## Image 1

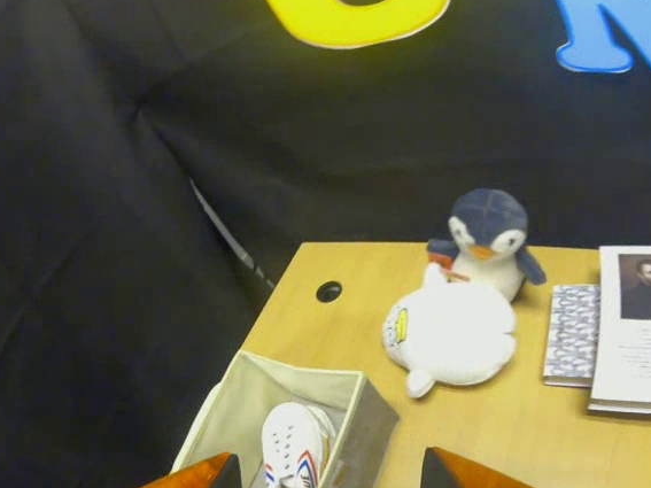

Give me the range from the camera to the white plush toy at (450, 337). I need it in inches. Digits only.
17.0
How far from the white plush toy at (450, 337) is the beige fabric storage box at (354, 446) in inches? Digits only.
7.6
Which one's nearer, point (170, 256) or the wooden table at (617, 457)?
wooden table at (617, 457)
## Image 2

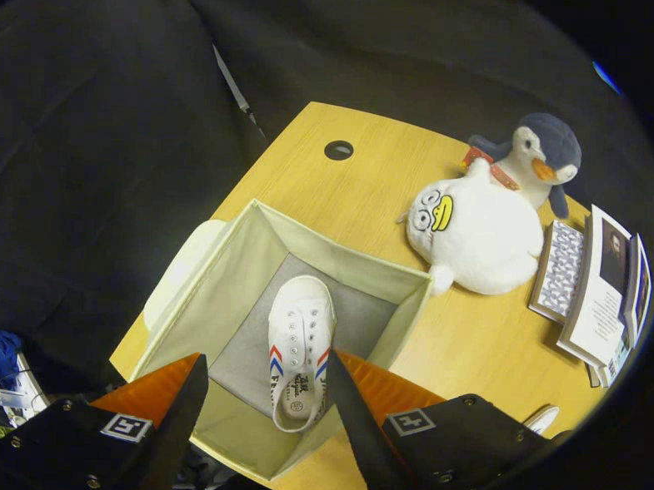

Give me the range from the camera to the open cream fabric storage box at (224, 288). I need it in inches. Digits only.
11.0
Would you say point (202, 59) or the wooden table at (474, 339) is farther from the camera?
point (202, 59)
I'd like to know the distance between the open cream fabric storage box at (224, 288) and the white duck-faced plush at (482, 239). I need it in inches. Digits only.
12.0
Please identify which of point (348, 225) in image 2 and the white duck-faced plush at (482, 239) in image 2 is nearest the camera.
white duck-faced plush at (482, 239) in image 2
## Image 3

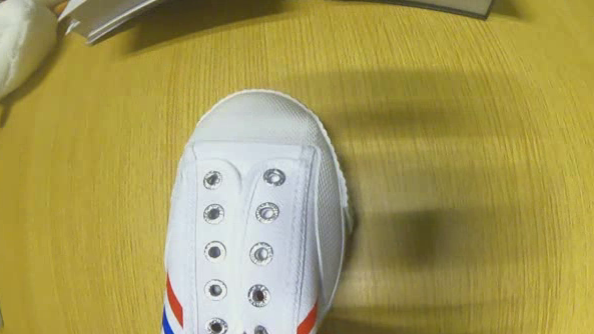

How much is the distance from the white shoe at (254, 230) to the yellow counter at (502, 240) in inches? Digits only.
5.9
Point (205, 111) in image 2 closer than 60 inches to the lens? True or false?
true
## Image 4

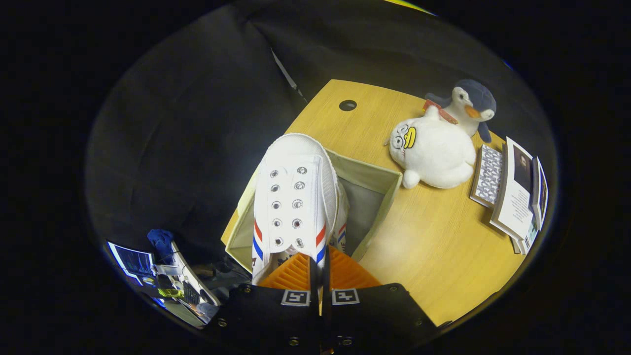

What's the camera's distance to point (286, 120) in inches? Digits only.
35.3
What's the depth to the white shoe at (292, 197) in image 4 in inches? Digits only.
5.0
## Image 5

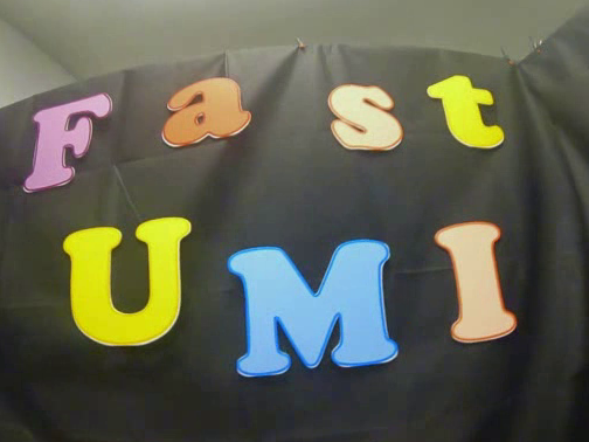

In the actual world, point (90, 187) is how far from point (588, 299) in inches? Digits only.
48.9
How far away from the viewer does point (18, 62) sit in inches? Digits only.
60.4
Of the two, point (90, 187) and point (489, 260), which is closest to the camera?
point (489, 260)
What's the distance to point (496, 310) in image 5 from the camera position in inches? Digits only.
28.4
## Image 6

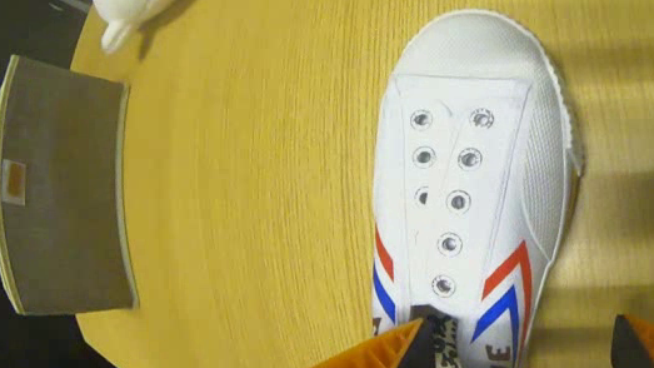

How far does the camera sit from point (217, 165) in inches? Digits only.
12.6
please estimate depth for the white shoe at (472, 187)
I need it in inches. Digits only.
5.8
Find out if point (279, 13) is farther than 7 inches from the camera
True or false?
true
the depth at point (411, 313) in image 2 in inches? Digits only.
8.6
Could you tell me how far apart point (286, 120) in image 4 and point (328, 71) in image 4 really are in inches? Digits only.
17.8
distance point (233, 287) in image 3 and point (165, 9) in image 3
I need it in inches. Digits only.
11.8
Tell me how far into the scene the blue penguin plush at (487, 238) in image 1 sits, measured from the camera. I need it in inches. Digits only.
17.0
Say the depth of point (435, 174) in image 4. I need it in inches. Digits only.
9.8
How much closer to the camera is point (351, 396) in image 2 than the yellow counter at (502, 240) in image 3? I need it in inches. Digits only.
2.3
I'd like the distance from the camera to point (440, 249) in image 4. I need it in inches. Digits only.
10.3
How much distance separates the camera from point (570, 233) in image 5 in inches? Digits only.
28.9
